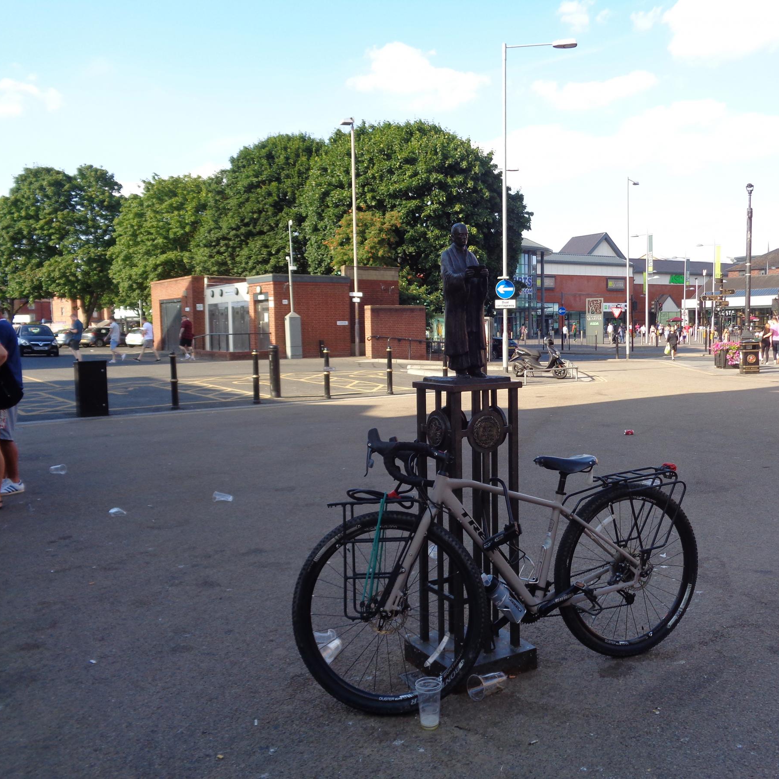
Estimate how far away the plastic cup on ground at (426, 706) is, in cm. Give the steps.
Edges: (428, 676), (428, 730)
Real size ≈ 22.0 cm
Size in pixels = 730 - 676 = 54 px
Focal length ≈ 810 px
Distance from the camera = focal length * real size / size in pixels = 810 * 22.0 / 54 = 330.0 cm
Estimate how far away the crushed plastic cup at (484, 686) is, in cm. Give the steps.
Edges: (466, 686), (507, 681)
Real size ≈ 18.5 cm
Size in pixels = sqrt((507 - 466)^2 + (686 - 681)^2) = 41 px
Distance from the camera = focal length * real size / size in pixels = 810 * 18.5 / 41 = 365.5 cm
